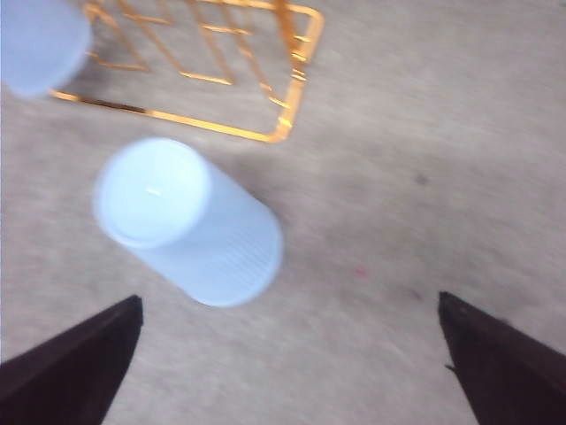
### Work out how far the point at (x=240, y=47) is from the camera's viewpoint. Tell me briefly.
The point at (x=240, y=47) sits about 13.8 inches away.

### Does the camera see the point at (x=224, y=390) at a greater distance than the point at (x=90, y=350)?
Yes

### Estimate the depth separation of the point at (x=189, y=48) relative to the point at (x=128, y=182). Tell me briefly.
Looks like 6.4 inches.

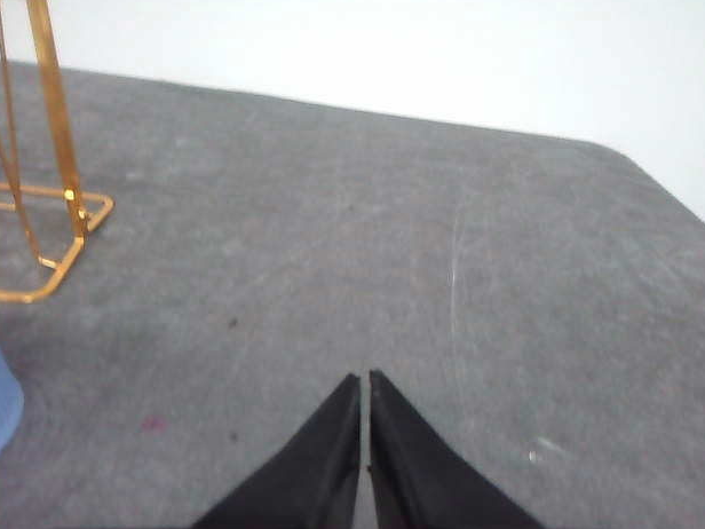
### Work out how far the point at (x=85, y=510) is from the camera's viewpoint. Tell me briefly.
The point at (x=85, y=510) sits about 8.2 inches away.

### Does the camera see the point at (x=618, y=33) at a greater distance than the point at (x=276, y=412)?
Yes

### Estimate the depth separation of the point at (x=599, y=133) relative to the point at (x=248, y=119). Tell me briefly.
Looks like 3.6 inches.

